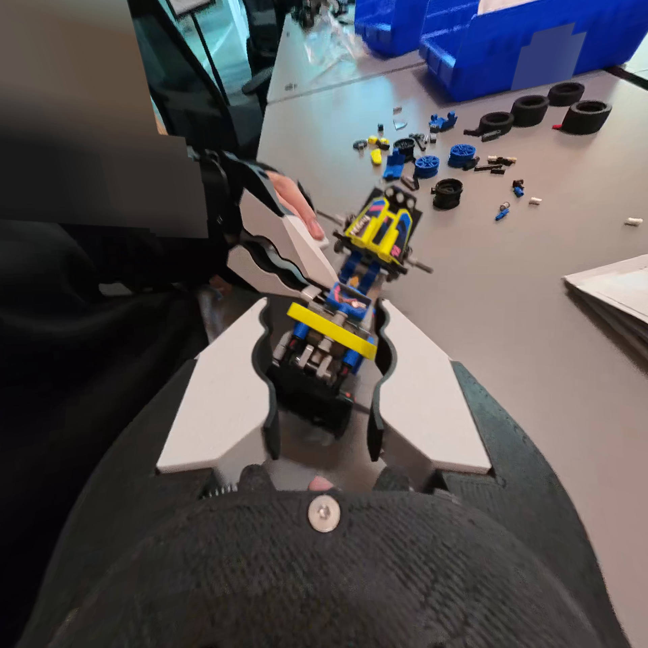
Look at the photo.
farther one between point column 642, row 625 and point column 219, row 622: point column 642, row 625
greater camera distance (point column 351, row 247, point column 527, row 623): point column 351, row 247
point column 255, row 317 camera distance: 11.2 centimetres
